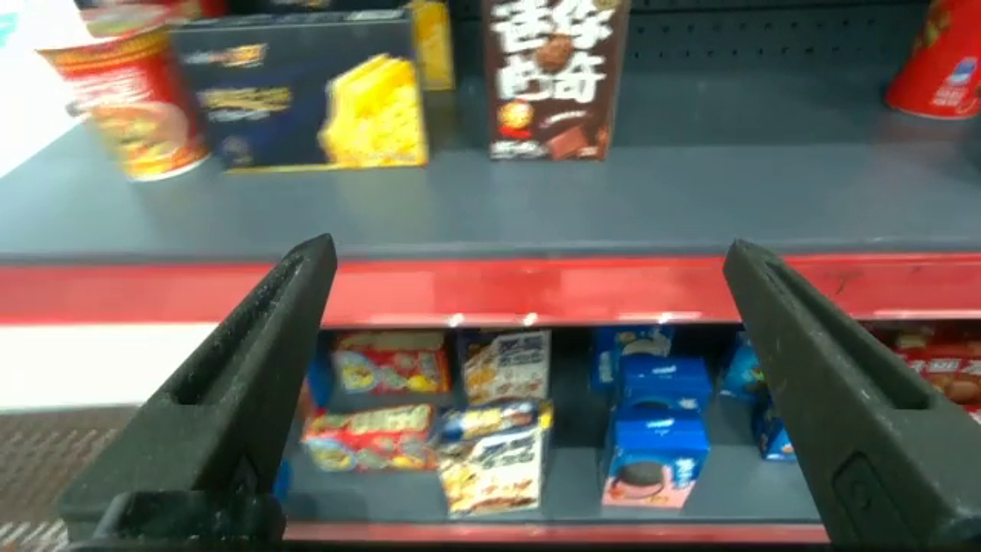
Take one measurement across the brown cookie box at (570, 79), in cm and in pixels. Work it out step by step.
Actual size ≈ 9.0 cm
Edge pixels: (488, 79), (618, 79)
Size in pixels = 618 − 488 = 130 px
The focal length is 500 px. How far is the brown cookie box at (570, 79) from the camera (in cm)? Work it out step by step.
Depth = focal length × actual size / size in pixels = 500 × 9.0 / 130 = 34.6 cm
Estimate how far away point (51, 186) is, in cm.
38.7
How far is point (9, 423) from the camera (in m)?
0.292
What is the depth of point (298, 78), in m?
0.336
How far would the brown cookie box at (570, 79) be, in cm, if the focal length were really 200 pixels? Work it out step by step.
Depth = focal length × actual size / size in pixels = 200 × 9.0 / 130 = 13.8 cm
